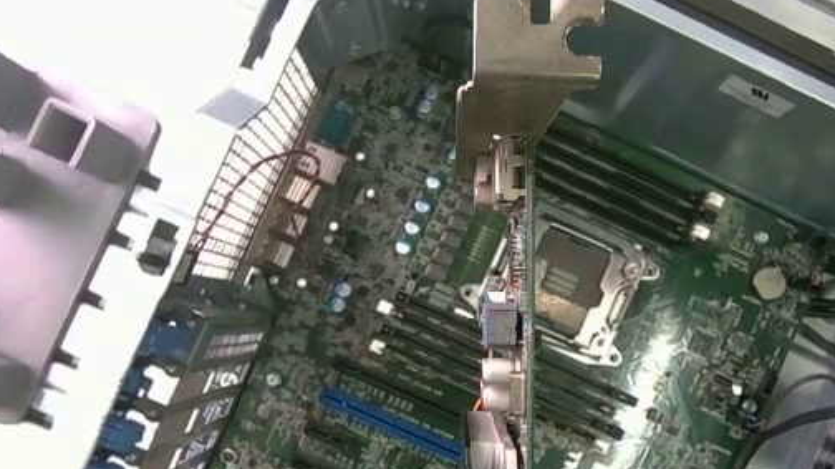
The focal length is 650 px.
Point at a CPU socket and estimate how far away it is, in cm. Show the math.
Pixel: (590, 269)
Edge pixels: (551, 347), (604, 227)
Apparent size = sqrt((604 - 551)^2 + (347 - 227)^2) = 131 px
Actual size: about 7.7 cm
Depth = focal length * actual size / apparent size = 650 * 7.7 / 131 = 38.2 cm
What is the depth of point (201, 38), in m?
0.395
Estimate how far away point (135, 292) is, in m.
0.228
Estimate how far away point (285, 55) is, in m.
0.244
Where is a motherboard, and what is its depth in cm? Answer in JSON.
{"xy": [675, 289], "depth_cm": 38.5}
